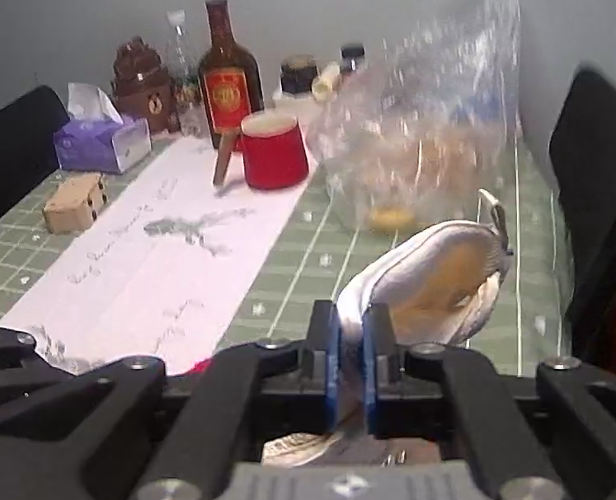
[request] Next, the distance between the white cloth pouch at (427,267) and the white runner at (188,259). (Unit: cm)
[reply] 63.8 cm
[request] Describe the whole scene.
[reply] A gripper is holding a fabric item over a table covered with a checked cloth and a printed runner. Various containers, a tissue box and a large clear plastic bag sit toward the far end. Dark chairs stand on both sides of the table.
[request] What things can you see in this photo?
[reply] There is a tissue box, a tall glass bottle, a pot with a wooden handle, a small wooden block, a clear plastic bag, a cloth pouch and some other containers on a table.
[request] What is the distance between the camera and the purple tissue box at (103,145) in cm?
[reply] 97.4 cm
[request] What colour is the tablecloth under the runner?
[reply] Green with white lines
